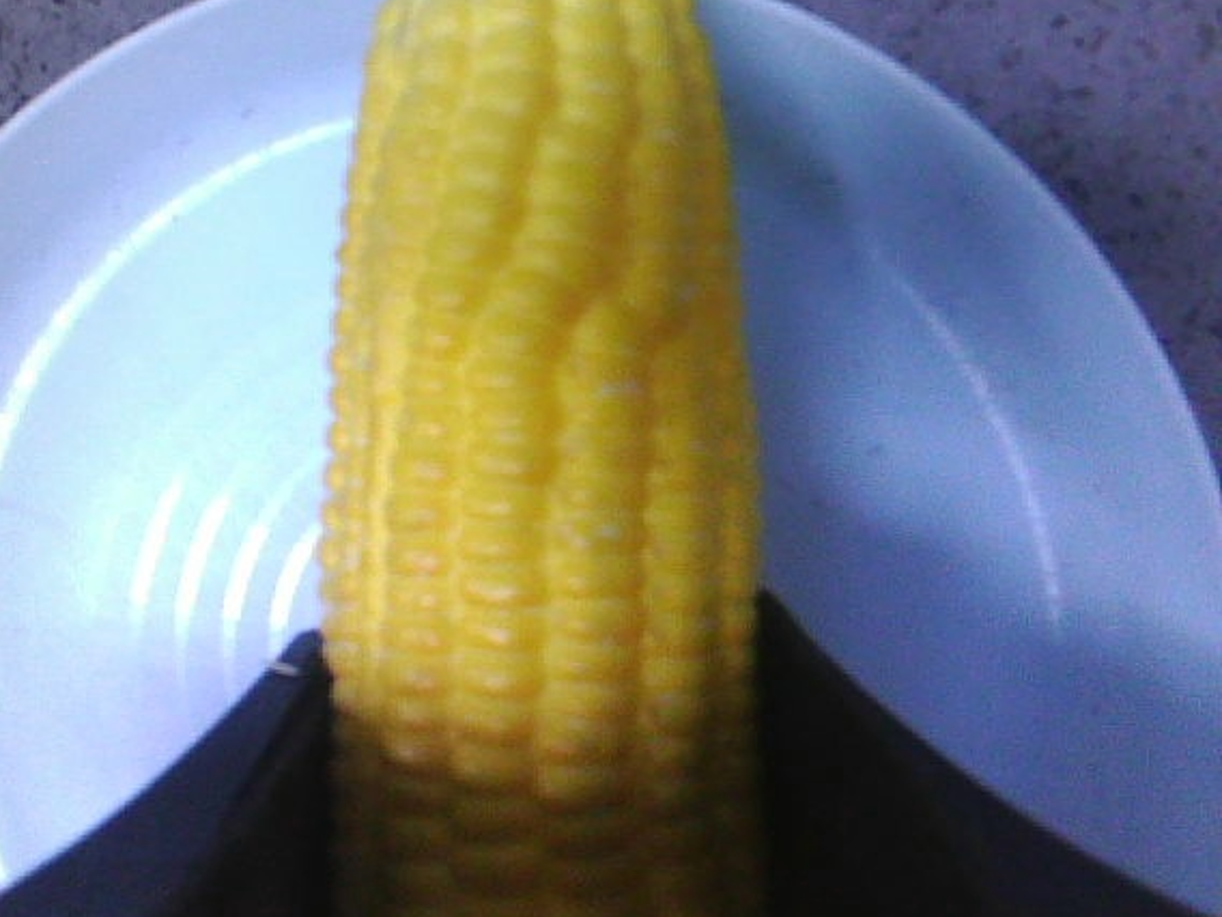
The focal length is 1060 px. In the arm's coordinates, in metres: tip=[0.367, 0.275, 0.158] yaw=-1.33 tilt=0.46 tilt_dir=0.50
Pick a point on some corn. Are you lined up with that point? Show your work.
Corn: pixel (541, 541)
Going straight down, the gripper lands at: (553, 705)
Error right in the picture ≈ 0.001 m
Error up in the picture ≈ 0.018 m
Picture right, in the arm's axes = (cos(yaw), sin(yaw)) = (cos(-1.33), sin(-1.33)) = (0.238, -0.971)
Picture up, in the arm's axes = (-sin(yaw), cos(yaw)) = (0.971, 0.238)
Move = error right × picture right + error up × picture up = 0.001 × (0.238, -0.971) + 0.018 × (0.971, 0.238) = (0.018, 0.003) m
New position = tip + move = (0.367, 0.275) + (0.018, 0.003) = (0.385, 0.278) m
Distance to move = √(0.018² + 0.003²) = 0.018 m
Lined up (within 0.02 m)? 0.018 < 0.02, so yes
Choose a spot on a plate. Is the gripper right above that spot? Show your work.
Plate: pixel (87, 407)
Going straight down, the gripper lands at: (553, 705)
Error right in the picture ≈ -0.070 m
Error up in the picture ≈ 0.038 m
Picture right, in the arm's axes = (cos(yaw), sin(yaw)) = (cos(-1.33), sin(-1.33)) = (0.238, -0.971)
Picture up, in the arm's axes = (-sin(yaw), cos(yaw)) = (0.971, 0.238)
Move = error right × picture right + error up × picture up = -0.070 × (0.238, -0.971) + 0.038 × (0.971, 0.238) = (0.020, 0.077) m
New position = tip + move = (0.367, 0.275) + (0.020, 0.077) = (0.387, 0.352) m
Distance to move = √(0.020² + 0.077²) = 0.080 m
Lined up (within 0.02 m)? 0.080 ≥ 0.02, so no
